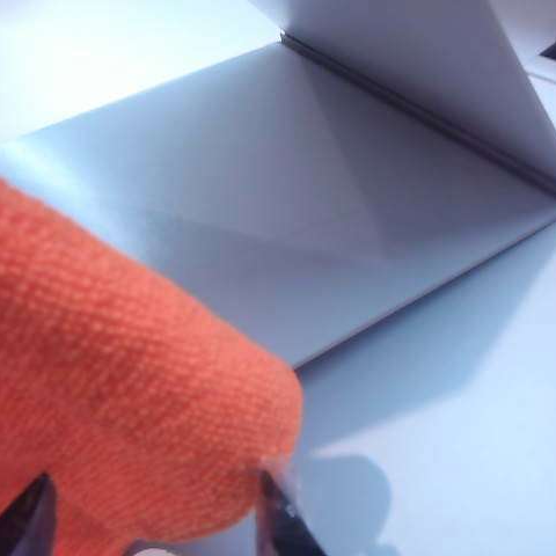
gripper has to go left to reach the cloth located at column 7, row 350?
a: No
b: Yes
b

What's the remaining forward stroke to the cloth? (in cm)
0.8 cm

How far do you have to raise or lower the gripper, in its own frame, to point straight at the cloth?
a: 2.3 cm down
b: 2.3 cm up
b

